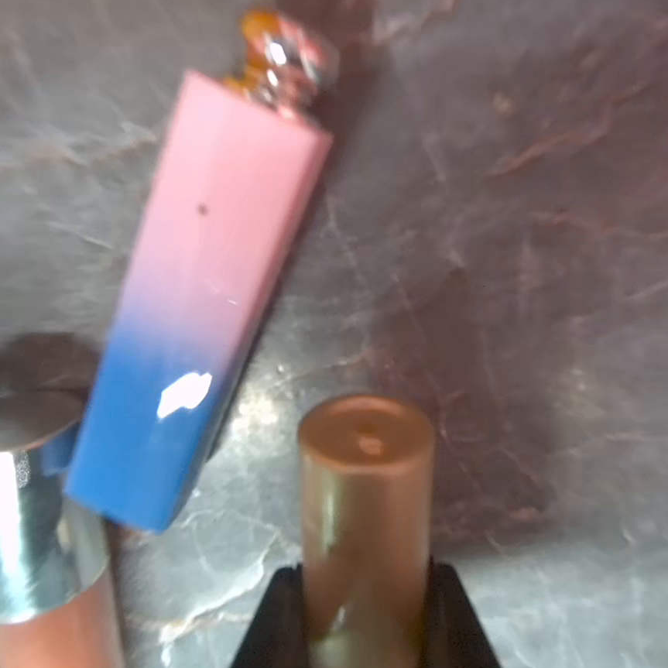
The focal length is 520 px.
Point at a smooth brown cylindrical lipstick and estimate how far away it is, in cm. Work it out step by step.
Pixel: (364, 436)
Opposite edges: (303, 565), (427, 565)
Size in pixels = 427 - 303 = 124 px
True size: about 1.9 cm
Depth = focal length * true size / size in pixels = 520 * 1.9 / 124 = 8.0 cm
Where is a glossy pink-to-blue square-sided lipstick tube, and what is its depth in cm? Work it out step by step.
Pixel: (244, 149)
Opposite edges: (106, 515), (291, 21)
Size in pixels = sqrt((291 - 106)^2 + (515 - 21)^2) = 528 px
True size: about 8.0 cm
Depth = focal length * true size / size in pixels = 520 * 8.0 / 528 = 7.9 cm
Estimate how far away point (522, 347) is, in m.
0.097
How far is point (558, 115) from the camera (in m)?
0.086
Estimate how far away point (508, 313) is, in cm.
9.5
